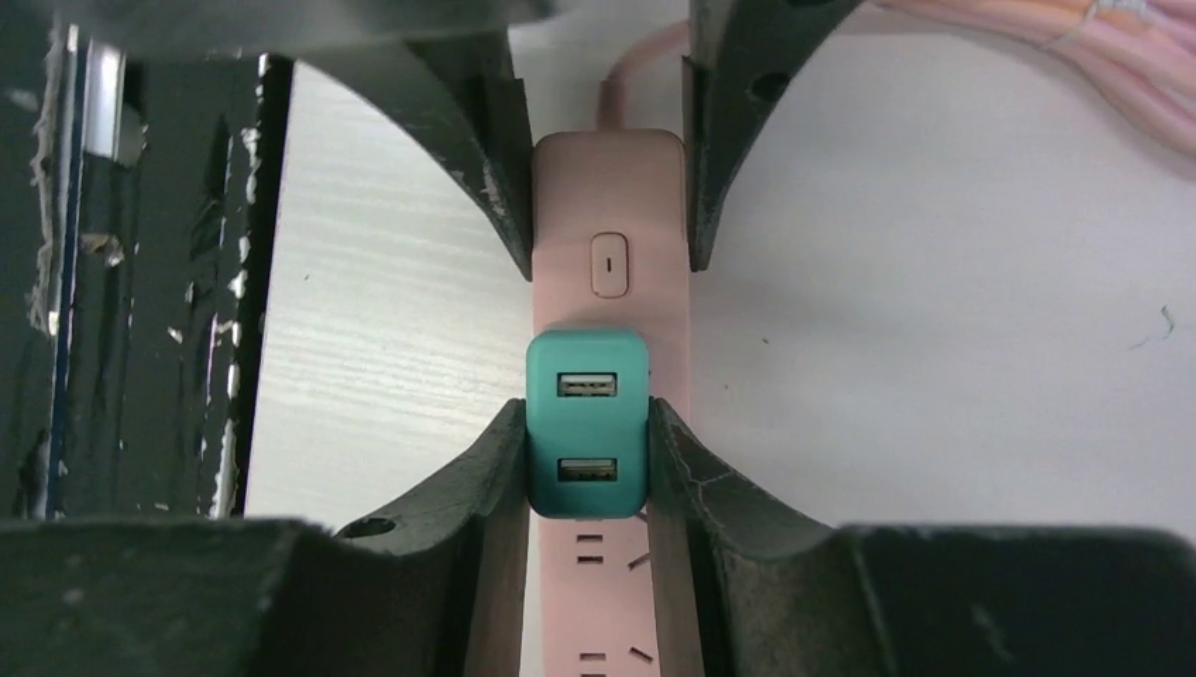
The strip — depth (mm)? Tell me briefly.
Answer: Roughly 171 mm.
The teal plug — depth (mm)? Tell me briefly.
Answer: Roughly 127 mm.
Measure the width of the teal plug from the image. [mm] Tell me briefly.
Answer: 25 mm or so.
